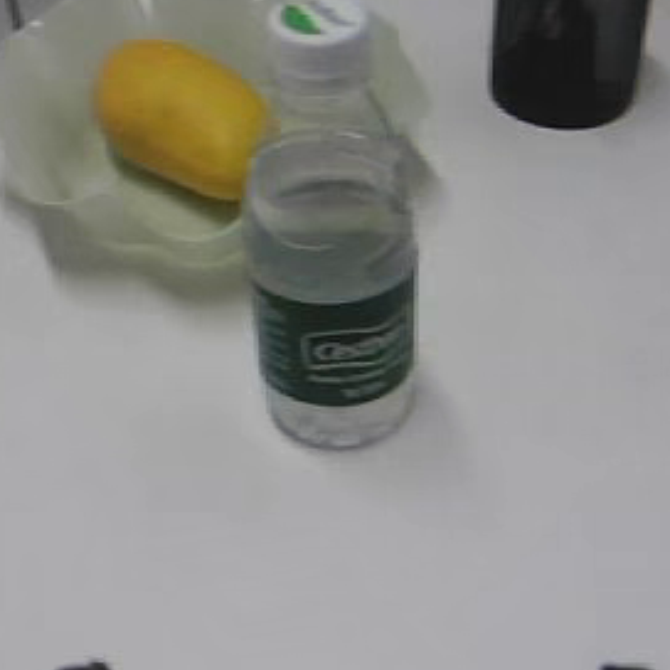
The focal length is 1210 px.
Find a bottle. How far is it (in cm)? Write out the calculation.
Pixel: (328, 215)
Endpoints: (243, 229), (410, 212)
Apparent span = √((410 - 243)² + (229 - 212)²) = 168 px
Actual span ≈ 5.7 cm
Distance from the camera = focal length × actual span / apparent span = 1210 × 5.7 / 168 = 41.1 cm
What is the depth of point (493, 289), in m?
0.535
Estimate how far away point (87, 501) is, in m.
0.455
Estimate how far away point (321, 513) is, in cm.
44.8
